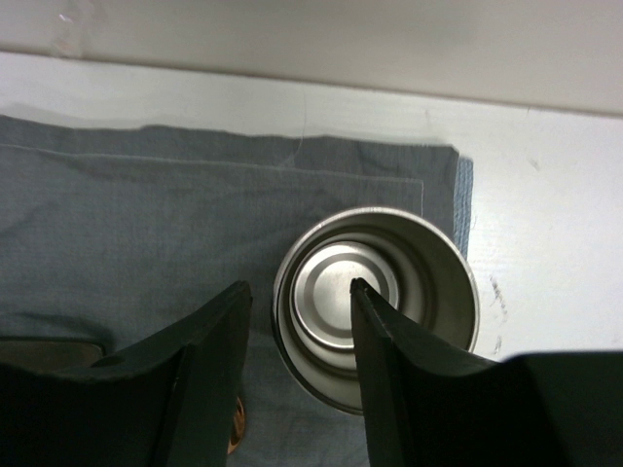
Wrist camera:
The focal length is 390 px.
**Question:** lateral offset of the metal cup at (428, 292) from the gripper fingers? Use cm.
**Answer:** Right: 5.6 cm.

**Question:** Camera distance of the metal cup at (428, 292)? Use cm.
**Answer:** 16.8 cm.

